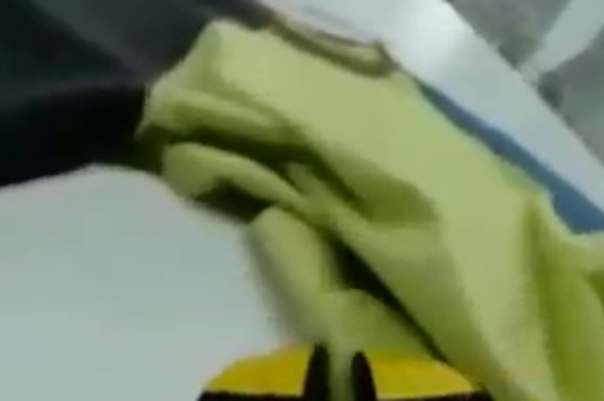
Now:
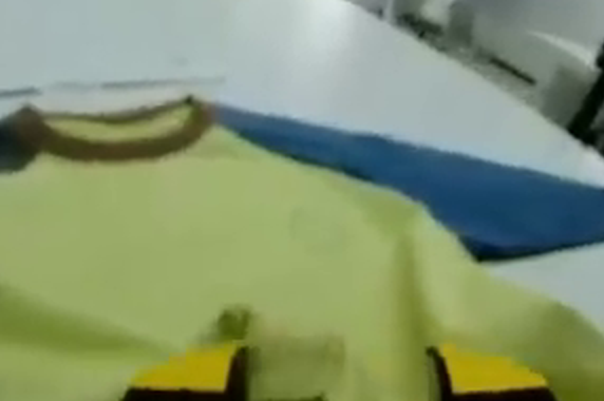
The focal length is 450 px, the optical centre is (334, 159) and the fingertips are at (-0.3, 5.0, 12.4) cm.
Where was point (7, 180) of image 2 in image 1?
[242, 32]
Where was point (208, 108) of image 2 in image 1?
[391, 59]
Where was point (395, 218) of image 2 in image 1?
[525, 191]
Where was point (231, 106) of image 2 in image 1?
[403, 65]
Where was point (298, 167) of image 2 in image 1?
[457, 128]
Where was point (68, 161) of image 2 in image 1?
[289, 43]
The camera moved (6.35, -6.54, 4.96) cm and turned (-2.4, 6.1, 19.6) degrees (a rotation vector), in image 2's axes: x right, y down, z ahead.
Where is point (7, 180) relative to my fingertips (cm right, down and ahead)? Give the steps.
Same point in image 1: (242, 32)
Lens distortion: too large to triangulate
Estimated depth ≈ 17.8 cm
Right of the camera ≈ -16.1 cm
Down from the camera ≈ 1.0 cm
From the fingertips = (right, down, depth) − fingertips = (-16.1, 1.0, 17.8) − (-0.3, 5.0, 12.4) = (-15.8, -4.0, 5.4) cm
Between the fingers? no
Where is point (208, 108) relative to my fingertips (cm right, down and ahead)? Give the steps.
Same point in image 1: (391, 59)
Lens distortion: small
Without the rotation = (391, 59) rotated by (2.4, -6.1, -19.6) degrees = (304, 34)
Disparity in x = 304 − 208 = 96 px
Pixels from centre = 304 − 334 = -30 px
Depth = (focal length × move right − pixels from centre × move ahead) / disparity = (450 × 6.35 − (-30) × 4.96) / 96 = (2857.5 − (-148.8)) / 96 = 3006.3 / 96 = 31.3 cm
Right of the camera ≈ -9.1 cm
Down from the camera ≈ -3.7 cm
From the fingertips = (right, down, depth) − fingertips = (-9.1, -3.7, 31.3) − (-0.3, 5.0, 12.4) = (-8.8, -8.7, 18.9) cm
Between the fingers? no
